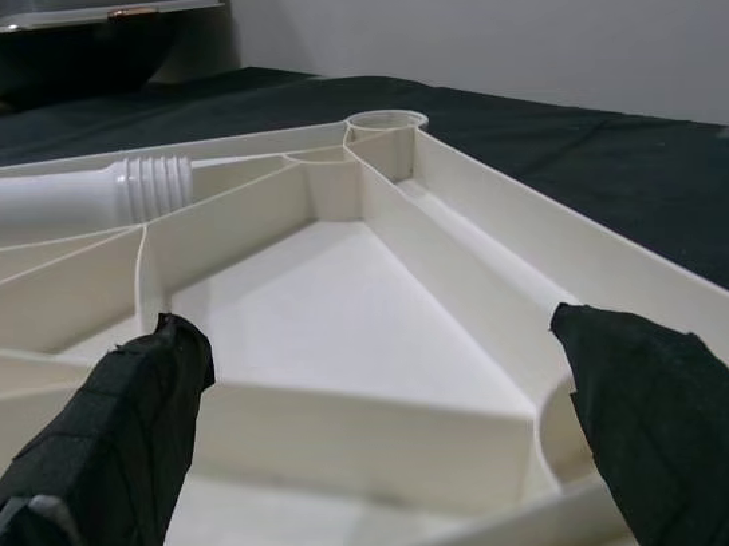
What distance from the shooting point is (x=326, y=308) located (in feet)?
0.754

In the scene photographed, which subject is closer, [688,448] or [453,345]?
[688,448]

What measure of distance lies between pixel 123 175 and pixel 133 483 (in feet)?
0.723

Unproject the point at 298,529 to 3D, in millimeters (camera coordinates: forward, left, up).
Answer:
(141, 17, -67)

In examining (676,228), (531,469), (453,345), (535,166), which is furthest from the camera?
(535,166)

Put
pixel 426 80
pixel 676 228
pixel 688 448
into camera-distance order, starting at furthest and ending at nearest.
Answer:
pixel 426 80 → pixel 676 228 → pixel 688 448

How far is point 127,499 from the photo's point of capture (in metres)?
0.067

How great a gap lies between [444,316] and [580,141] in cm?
31.5

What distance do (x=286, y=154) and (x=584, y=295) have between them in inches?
7.08

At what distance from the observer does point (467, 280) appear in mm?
213

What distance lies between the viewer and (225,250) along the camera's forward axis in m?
0.267

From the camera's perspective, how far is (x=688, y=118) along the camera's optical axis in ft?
1.554

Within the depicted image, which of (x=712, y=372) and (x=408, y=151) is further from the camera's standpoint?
(x=408, y=151)

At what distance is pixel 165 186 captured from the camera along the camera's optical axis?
0.265m

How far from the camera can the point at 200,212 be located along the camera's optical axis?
25.2 cm

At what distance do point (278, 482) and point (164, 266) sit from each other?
12.6 cm

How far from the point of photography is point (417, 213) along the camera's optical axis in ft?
0.810

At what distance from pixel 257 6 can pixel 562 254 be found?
28.95 inches

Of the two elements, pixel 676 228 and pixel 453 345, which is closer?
pixel 453 345

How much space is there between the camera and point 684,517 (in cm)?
6.8

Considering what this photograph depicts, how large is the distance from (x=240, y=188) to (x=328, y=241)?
0.052 metres

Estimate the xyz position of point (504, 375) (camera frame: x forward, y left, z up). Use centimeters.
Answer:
(19.0, -4.9, -3.6)

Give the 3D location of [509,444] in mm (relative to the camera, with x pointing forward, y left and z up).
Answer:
(139, -37, -44)
